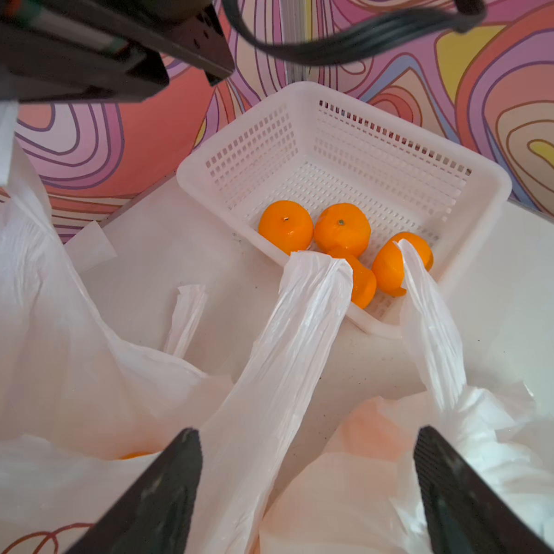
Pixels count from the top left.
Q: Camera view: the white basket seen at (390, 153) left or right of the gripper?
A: right
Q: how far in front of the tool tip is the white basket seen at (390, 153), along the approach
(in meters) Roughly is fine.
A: 0.41
